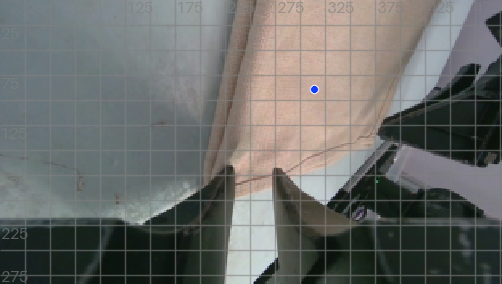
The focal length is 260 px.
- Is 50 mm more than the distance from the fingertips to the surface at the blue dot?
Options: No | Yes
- No
